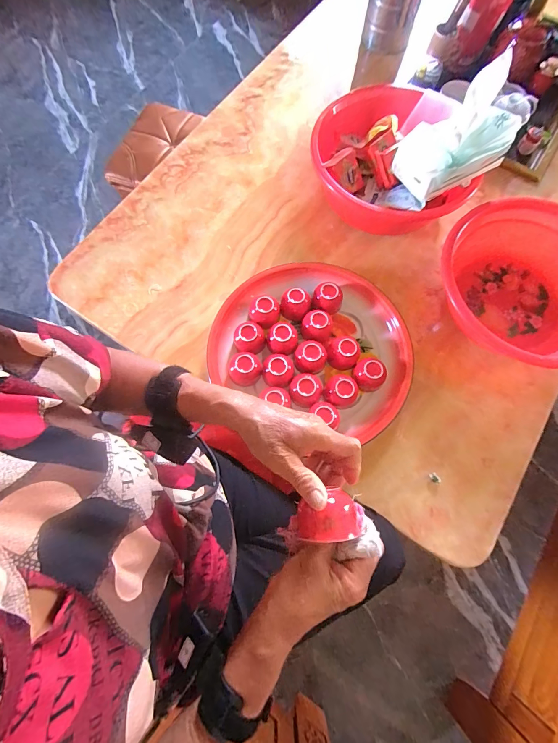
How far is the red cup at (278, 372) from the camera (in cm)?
54.7
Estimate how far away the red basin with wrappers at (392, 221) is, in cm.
63.3
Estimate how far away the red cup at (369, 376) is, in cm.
55.4
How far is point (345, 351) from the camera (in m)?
0.540
